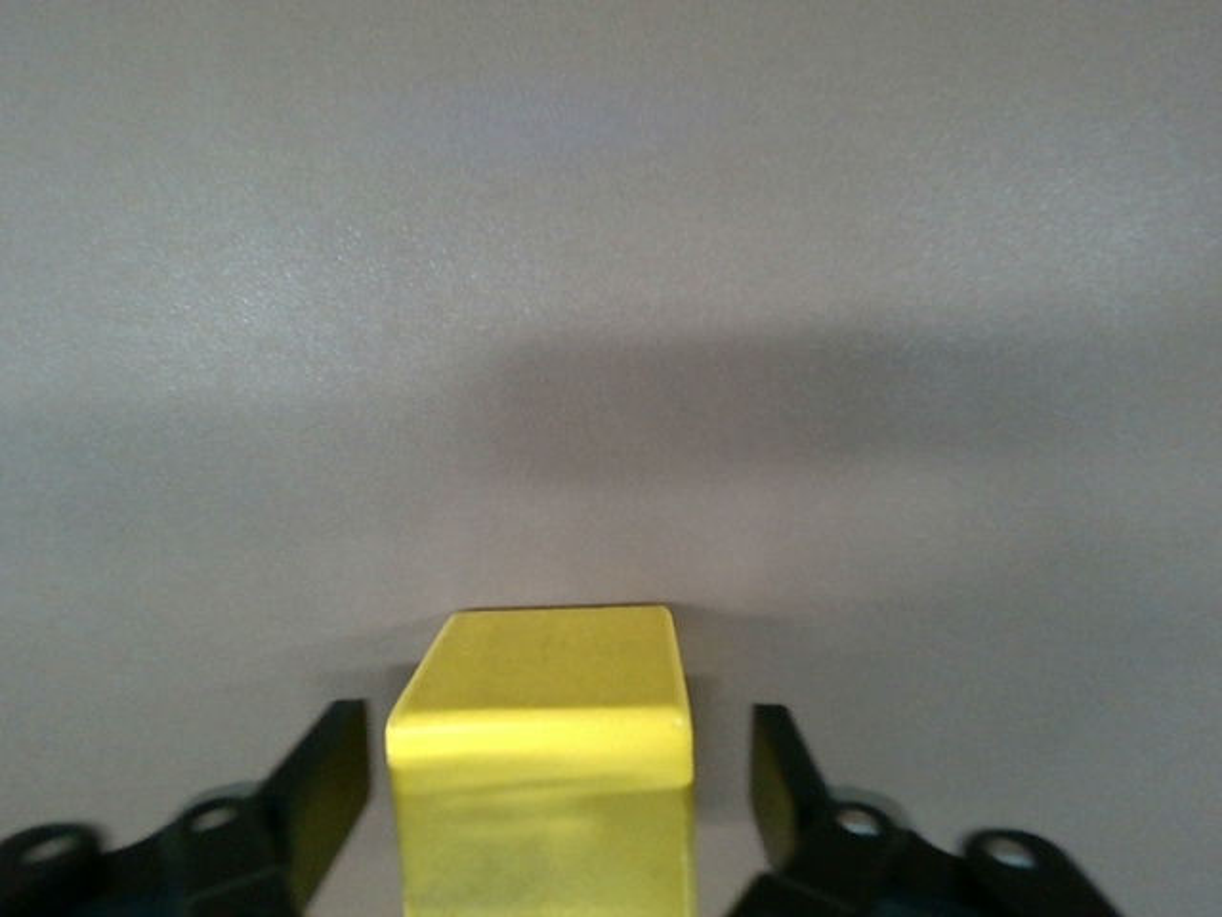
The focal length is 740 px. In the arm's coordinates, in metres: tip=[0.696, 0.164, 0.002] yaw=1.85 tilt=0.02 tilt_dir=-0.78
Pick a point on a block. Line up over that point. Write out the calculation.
Block: pixel (539, 734)
Where the gripper would land: (567, 730)
Error right in the picture ≈ -0.001 m
Error up in the picture ≈ 0.022 m
Picture right, in the arm's axes = (cos(yaw), sin(yaw)) = (cos(1.85), sin(1.85)) = (-0.276, 0.961)
Picture up, in the arm's axes = (-sin(yaw), cos(yaw)) = (-0.961, -0.276)
Move = error right × picture right + error up × picture up = -0.001 × (-0.276, 0.961) + 0.022 × (-0.961, -0.276) = (-0.021, -0.007) m
New position = tip + move = (0.696, 0.164) + (-0.021, -0.007) = (0.675, 0.157) m
Length of the move = √((-0.021)² + (-0.007)²) = 0.022 m
Already lined up (within 0.02 m)? 0.022 ≥ 0.02, so no
